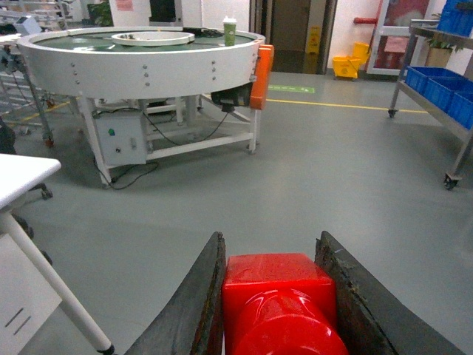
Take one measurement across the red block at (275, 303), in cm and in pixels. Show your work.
Physical size ≈ 3.1 cm
Opposite edges: (222, 303), (335, 303)
Size in pixels = 335 − 222 = 113 px
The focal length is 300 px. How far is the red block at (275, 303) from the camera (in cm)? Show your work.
Distance = focal length × physical size ÷ size in pixels = 300 × 3.1 ÷ 113 = 8.2 cm
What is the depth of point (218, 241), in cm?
9.5
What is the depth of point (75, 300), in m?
0.916
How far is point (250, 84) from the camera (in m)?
2.061
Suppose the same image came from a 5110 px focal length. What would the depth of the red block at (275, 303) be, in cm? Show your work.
Distance = focal length × physical size ÷ size in pixels = 5110 × 3.1 ÷ 113 = 140.2 cm
